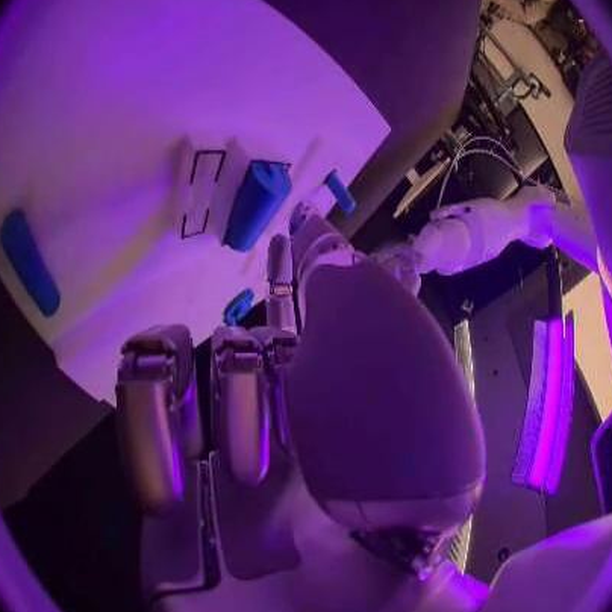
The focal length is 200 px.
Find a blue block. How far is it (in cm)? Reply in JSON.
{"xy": [265, 185], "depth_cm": 12.0}
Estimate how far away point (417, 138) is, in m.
0.372
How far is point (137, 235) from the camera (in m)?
0.099
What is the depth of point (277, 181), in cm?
12.9
